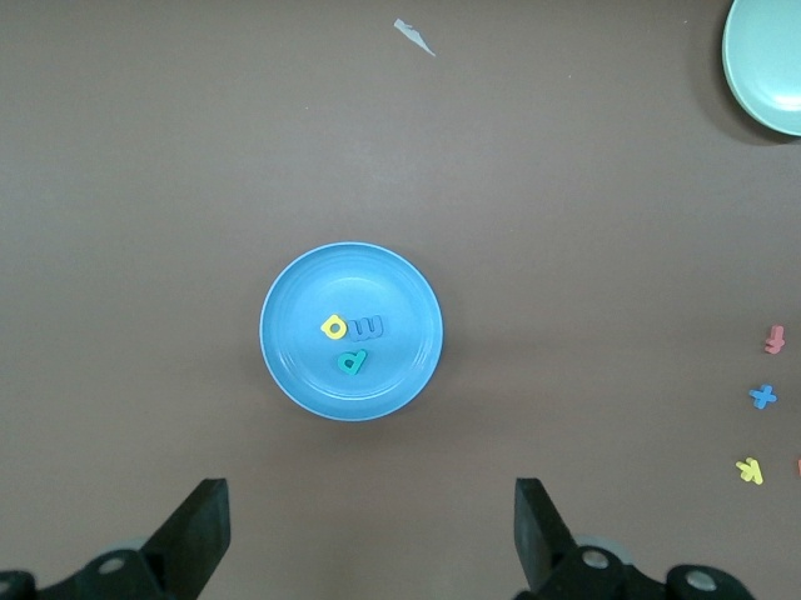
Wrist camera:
fingertips → the blue plate near 357,281 (inches): 15.2
